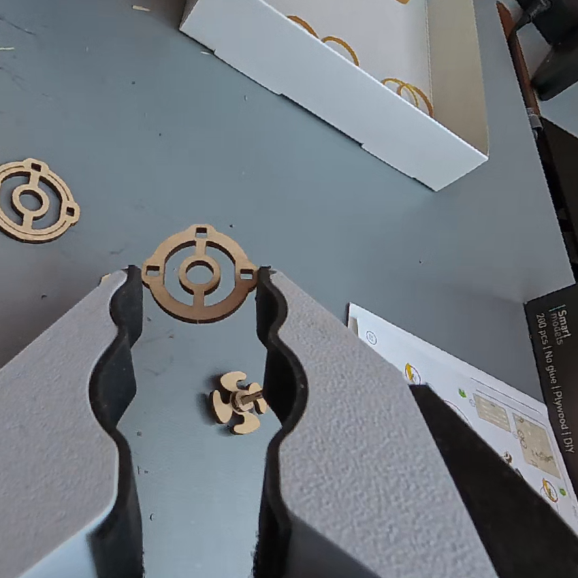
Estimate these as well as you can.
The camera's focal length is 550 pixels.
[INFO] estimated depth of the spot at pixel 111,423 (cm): 9.8
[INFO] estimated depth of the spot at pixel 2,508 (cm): 6.6
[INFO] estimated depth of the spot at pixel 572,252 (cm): 41.9
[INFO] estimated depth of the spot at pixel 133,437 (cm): 16.4
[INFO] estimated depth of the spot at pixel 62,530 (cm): 6.4
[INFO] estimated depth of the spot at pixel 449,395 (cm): 26.3
